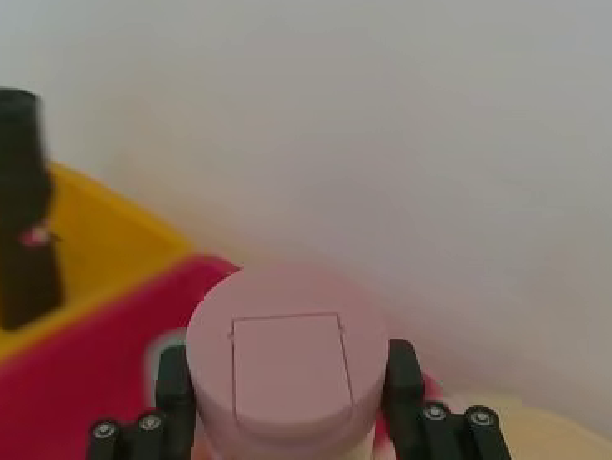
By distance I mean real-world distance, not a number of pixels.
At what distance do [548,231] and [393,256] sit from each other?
0.319 feet

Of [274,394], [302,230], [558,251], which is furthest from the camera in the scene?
[302,230]

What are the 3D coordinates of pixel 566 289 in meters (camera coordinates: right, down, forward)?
(0.137, 0.031, 0.356)

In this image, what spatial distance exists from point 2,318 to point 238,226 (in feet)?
0.580

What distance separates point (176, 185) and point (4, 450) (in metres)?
0.243

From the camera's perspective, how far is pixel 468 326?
1.313 ft

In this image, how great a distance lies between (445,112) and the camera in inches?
14.02

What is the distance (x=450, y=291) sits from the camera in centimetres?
39.9

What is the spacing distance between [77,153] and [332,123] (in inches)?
11.34

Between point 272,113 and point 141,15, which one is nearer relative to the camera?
point 272,113

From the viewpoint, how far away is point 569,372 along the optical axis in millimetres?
373

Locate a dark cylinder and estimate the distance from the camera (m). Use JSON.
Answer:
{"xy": [12, 205], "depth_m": 0.380}

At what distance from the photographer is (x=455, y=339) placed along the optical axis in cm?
40.9

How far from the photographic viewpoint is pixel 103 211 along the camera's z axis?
1.541 ft

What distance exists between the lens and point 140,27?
0.472m

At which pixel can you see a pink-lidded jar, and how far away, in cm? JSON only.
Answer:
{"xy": [281, 371], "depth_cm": 15.4}

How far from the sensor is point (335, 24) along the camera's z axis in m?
0.375

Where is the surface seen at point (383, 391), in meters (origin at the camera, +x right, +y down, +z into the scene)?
(0.019, 0.039, 0.160)

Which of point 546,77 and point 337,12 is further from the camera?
point 337,12
